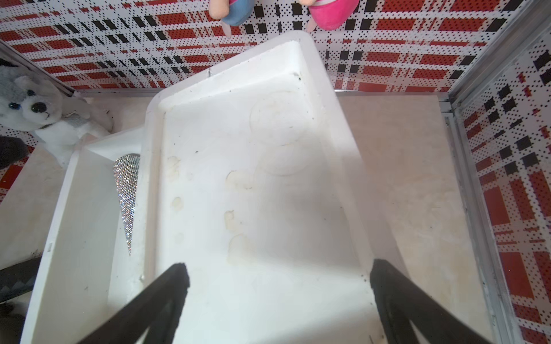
[INFO] TCP lateral offset to the microphone at column 126, row 191 (centimetres): 21.0 to the left
[INFO] remaining fingertip advance to the microphone at column 126, row 191 (centimetres): 16.2
